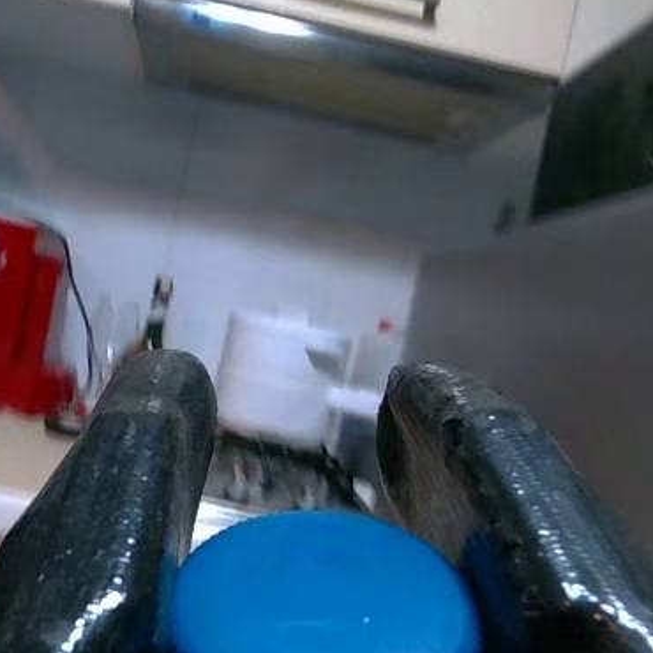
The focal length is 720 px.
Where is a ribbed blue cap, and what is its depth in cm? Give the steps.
Location: (322, 630)
Edges: (172, 632), (477, 632)
Size in pixels = 477 - 172 = 305 px
Physical size: about 2.6 cm
Distance from the camera = focal length * physical size / size in pixels = 720 * 2.6 / 305 = 6.1 cm
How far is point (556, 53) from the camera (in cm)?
96.5
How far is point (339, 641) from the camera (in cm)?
5.9
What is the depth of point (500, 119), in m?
1.132
